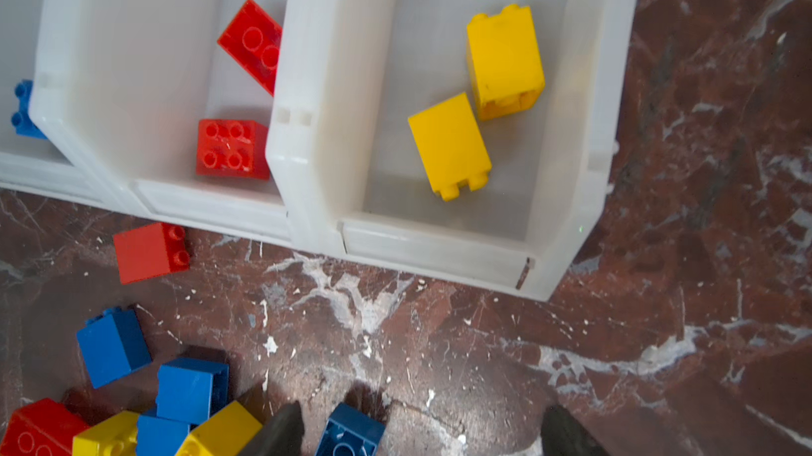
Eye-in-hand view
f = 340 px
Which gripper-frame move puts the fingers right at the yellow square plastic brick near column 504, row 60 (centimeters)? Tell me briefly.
Roughly 4.5cm right, 8.1cm up and 12.1cm forward.

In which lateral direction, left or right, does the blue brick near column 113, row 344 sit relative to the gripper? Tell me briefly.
Left, I think.

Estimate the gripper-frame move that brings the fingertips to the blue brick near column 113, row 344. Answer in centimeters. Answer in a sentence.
It's 20.0cm left, 7.8cm down and 10.7cm forward in the gripper's frame.

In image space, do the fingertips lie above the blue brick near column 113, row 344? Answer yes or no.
No.

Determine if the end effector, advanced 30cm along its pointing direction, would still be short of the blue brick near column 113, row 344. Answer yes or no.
no

